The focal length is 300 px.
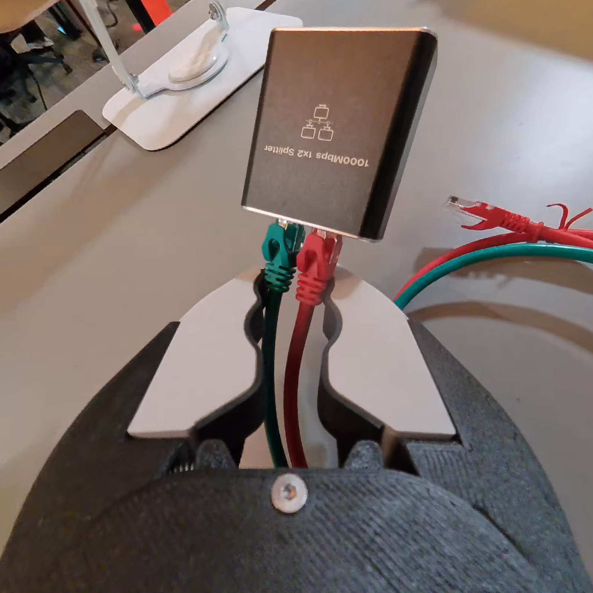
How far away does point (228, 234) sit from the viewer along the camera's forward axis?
22.5 centimetres

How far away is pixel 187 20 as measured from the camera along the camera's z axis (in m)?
0.418

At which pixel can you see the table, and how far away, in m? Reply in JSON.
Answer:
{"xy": [54, 319], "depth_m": 0.237}

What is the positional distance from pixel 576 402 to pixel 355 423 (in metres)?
0.124

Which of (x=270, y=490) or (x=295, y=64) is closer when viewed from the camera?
(x=270, y=490)

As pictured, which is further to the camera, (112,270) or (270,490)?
(112,270)

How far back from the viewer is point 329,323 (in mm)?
103

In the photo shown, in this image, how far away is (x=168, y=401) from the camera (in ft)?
0.229

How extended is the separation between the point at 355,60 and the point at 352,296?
7.1 cm

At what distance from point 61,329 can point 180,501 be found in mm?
243

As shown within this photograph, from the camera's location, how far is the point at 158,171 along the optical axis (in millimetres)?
284

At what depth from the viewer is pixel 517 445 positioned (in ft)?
0.202

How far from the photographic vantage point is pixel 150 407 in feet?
0.225

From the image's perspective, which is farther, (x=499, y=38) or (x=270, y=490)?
(x=499, y=38)

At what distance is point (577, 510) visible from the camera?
0.116m

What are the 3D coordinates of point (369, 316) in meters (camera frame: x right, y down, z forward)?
(0.024, 0.006, 0.096)

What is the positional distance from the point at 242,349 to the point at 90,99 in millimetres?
495

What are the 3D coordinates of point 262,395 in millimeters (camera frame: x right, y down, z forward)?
(-9, 25, 77)
